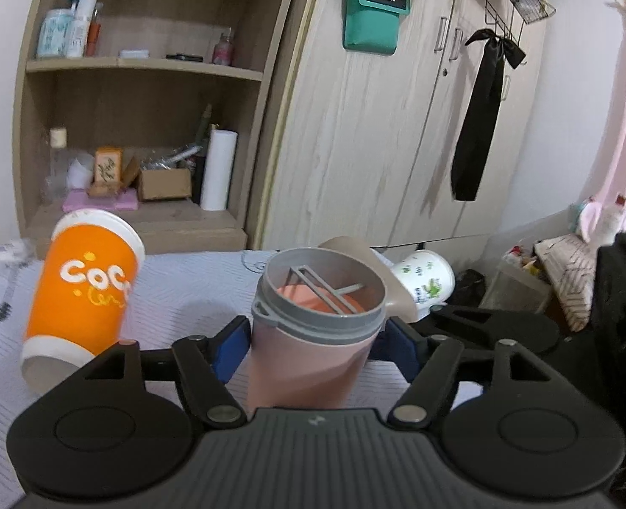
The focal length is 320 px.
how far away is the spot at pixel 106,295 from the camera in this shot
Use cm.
about 17.4 centimeters
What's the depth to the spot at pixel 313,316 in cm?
about 11.8 centimeters
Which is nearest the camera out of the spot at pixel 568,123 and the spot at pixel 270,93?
the spot at pixel 270,93
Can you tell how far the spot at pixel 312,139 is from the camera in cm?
about 59.7 centimeters
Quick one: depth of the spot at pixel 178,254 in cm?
about 34.2 centimeters
